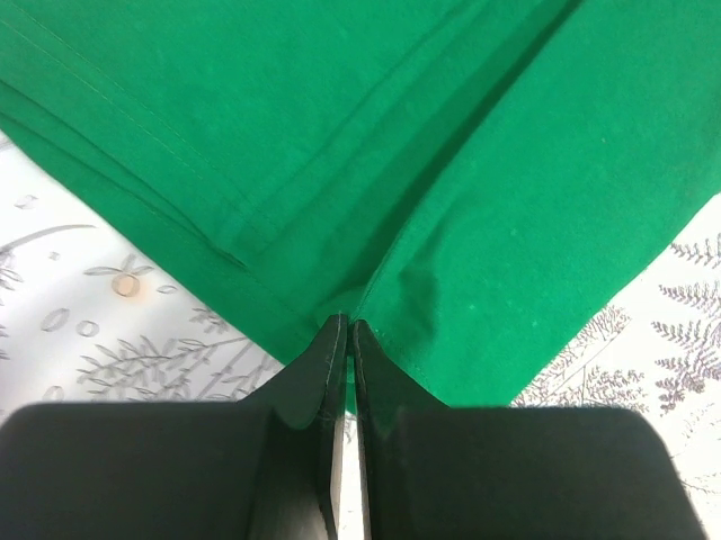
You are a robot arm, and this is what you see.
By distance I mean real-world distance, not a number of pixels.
| pixel [269, 473]–pixel [635, 45] distance | 202 millimeters |
| range to pixel [615, 320] | 200 millimeters |
| farther of pixel [82, 100] and pixel [717, 125] | pixel [717, 125] |
| pixel [80, 356]–pixel [717, 125] distance | 268 millimeters |
| measured depth of pixel [269, 473] | 35 millimeters |
| depth of pixel [80, 356] | 165 millimeters |
